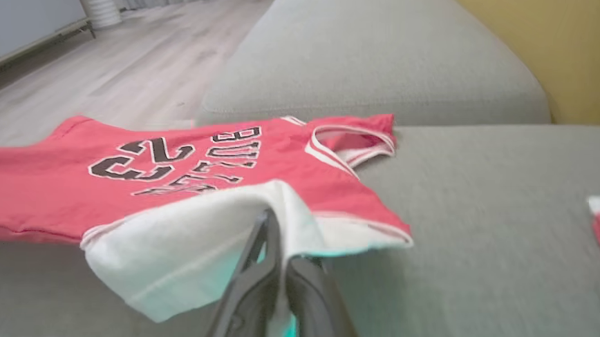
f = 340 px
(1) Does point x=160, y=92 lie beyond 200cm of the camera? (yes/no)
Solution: No.
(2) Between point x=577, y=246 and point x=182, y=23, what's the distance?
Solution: 296.4cm.
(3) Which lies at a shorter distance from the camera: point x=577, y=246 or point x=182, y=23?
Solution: Point x=577, y=246.
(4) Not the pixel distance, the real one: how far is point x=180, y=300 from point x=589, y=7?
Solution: 60.2cm.
